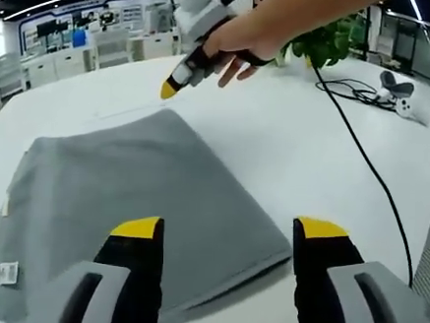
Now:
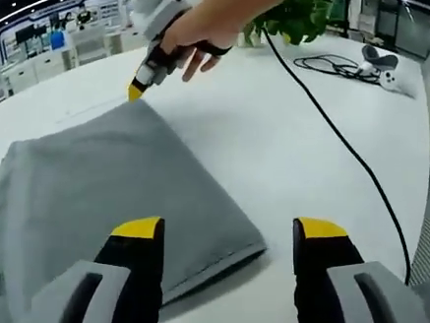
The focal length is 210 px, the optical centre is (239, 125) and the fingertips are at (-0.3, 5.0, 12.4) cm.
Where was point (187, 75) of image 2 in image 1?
[223, 81]
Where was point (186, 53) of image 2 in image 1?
[225, 59]
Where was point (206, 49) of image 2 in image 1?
[246, 58]
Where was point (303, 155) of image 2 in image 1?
[326, 173]
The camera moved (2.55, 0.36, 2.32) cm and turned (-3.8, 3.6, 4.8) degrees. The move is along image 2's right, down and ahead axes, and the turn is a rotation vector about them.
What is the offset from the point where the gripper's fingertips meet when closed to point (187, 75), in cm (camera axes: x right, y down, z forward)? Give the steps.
Same point in image 1: (223, 81)
Lens distortion: too large to triangulate
Depth by eye ≈ 33.2 cm
Right of the camera ≈ -8.5 cm
Down from the camera ≈ -8.3 cm
Offset = (right, down, depth) - fingertips = (-8.5, -8.3, 33.2) - (-0.3, 5.0, 12.4) = (-8.2, -13.3, 20.8) cm
Would the fingertips close on that exact spot? no
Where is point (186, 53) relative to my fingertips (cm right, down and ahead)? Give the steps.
Same point in image 1: (225, 59)
Lens distortion: too large to triangulate
Depth by eye ≈ 30.4 cm
Right of the camera ≈ -8.2 cm
Down from the camera ≈ -11.2 cm
Offset = (right, down, depth) - fingertips = (-8.2, -11.2, 30.4) - (-0.3, 5.0, 12.4) = (-7.9, -16.2, 18.0) cm
Would the fingertips close on that exact spot? no
